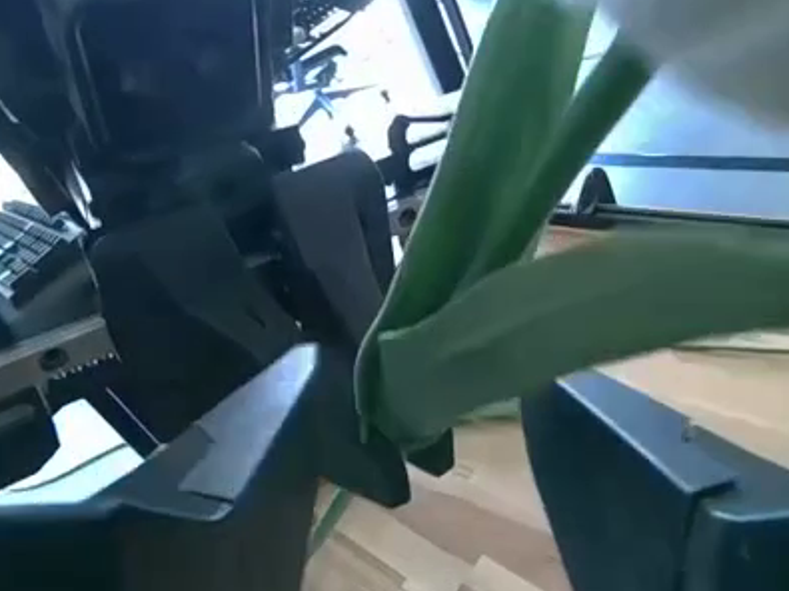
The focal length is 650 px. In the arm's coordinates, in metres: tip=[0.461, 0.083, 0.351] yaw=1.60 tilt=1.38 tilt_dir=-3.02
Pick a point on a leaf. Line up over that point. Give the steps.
Leaf: at (506, 352)
Going straight down, the gripper lands: below the picture
Error right in the picture ≈ 0.014 m
Error up in the picture ≈ -0.019 m (measured parallel to the ground, though from here the point appears above the landing spot)
Picture right, in the arm's axes = (cos(yaw), sin(yaw)) = (cos(1.60), sin(1.60)) = (-0.029, 1.000)
Picture up, in the arm's axes = (-sin(yaw), cos(yaw)) = (-1.000, -0.029)
Move = error right × picture right + error up × picture up = 0.014 × (-0.029, 1.000) + (-0.019) × (-1.000, -0.029) = (0.019, 0.015) m
Goal = tip + move = (0.461, 0.083) + (0.019, 0.015) = (0.480, 0.098) m
Distance to move = √(0.019² + 0.015²) = 0.024 m
Lined up to begin with (within 0.02 m)? 0.024 ≥ 0.02, so no
